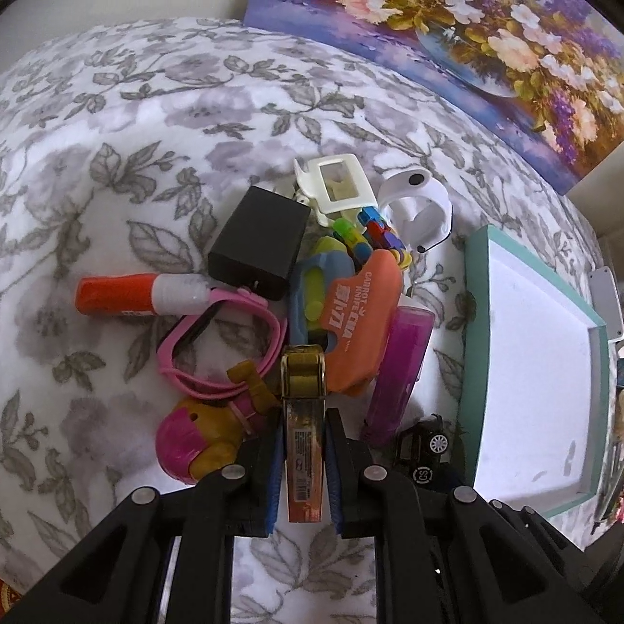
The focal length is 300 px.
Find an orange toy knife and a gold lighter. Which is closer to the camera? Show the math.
Orange toy knife: pixel (357, 317), depth ~ 12.4 cm
Gold lighter: pixel (303, 413), depth ~ 10.2 cm
Depths: 10.2 < 12.4
Answer: gold lighter
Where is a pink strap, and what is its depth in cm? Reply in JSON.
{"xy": [223, 346], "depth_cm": 15.1}
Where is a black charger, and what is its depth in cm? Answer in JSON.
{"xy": [259, 240], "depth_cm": 13.7}
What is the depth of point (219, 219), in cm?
16.3
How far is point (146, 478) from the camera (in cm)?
12.6
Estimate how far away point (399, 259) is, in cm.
14.5
